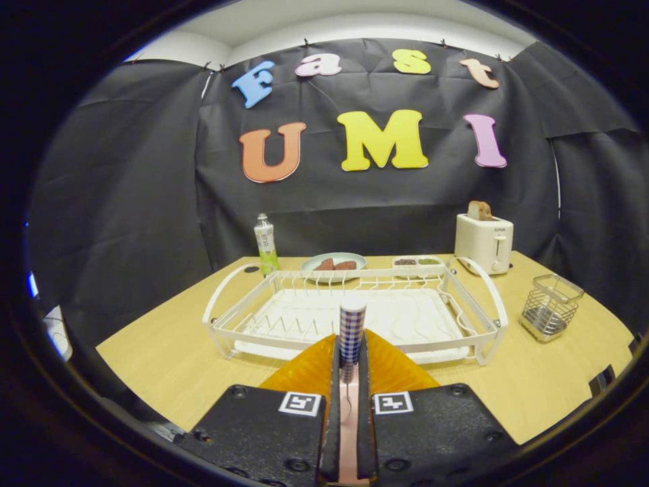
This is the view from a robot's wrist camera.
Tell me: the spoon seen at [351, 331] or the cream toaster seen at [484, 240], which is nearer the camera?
spoon
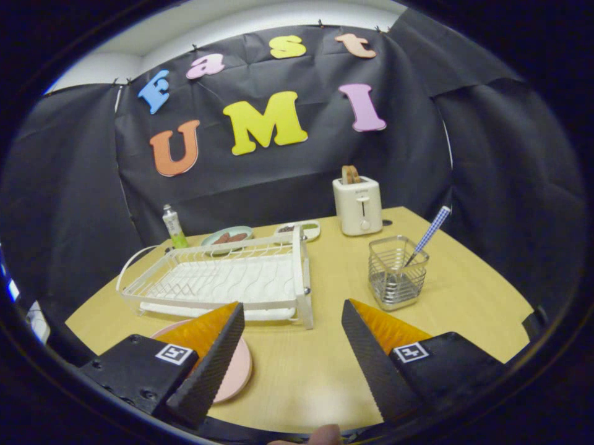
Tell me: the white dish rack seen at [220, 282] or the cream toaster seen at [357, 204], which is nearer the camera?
white dish rack
